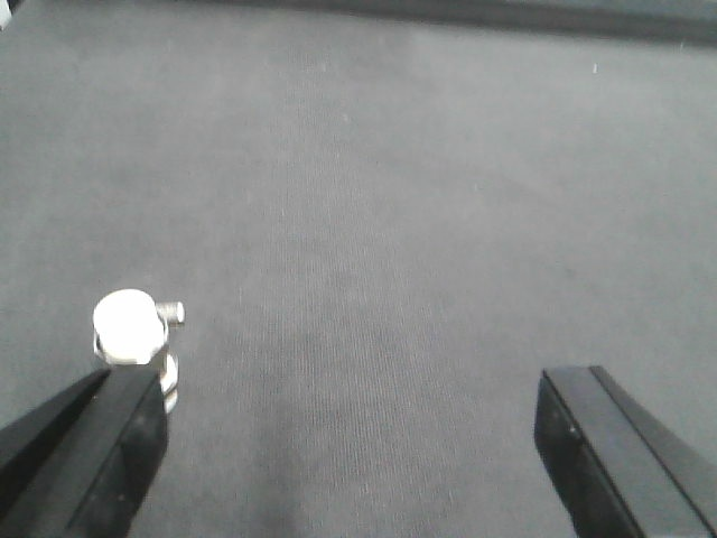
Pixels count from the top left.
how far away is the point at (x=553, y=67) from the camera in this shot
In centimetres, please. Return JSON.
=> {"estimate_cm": 79.9}
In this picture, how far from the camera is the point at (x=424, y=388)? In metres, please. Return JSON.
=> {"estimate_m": 0.409}
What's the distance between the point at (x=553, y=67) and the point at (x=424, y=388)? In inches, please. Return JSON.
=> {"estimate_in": 22.9}
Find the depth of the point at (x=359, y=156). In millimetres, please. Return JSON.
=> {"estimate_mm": 597}
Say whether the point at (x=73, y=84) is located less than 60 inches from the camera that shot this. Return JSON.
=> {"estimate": true}
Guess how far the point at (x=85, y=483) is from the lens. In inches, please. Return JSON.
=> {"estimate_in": 3.1}
